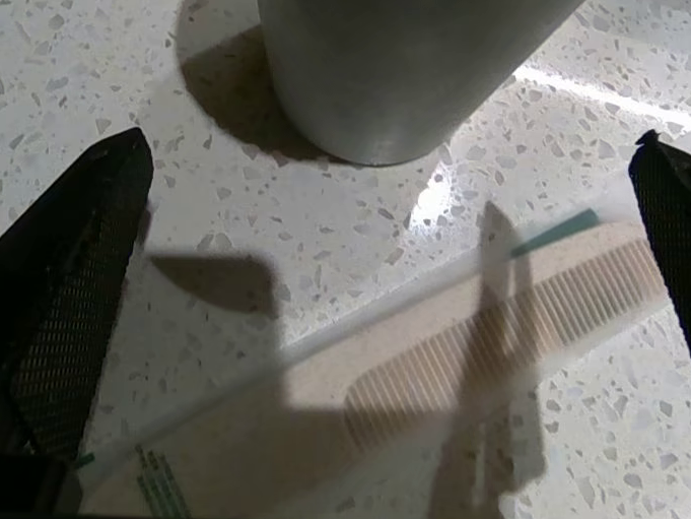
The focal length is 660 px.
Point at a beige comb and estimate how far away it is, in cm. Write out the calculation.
Pixel: (435, 365)
Edge pixels: (346, 336), (396, 441)
Apparent size = √((396 - 346)² + (441 - 336)²) = 116 px
True size ≈ 2.9 cm
Depth = focal length × true size / apparent size = 660 × 2.9 / 116 = 16.5 cm
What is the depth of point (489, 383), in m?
0.17
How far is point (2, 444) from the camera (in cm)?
7.2
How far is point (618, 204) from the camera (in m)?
0.19
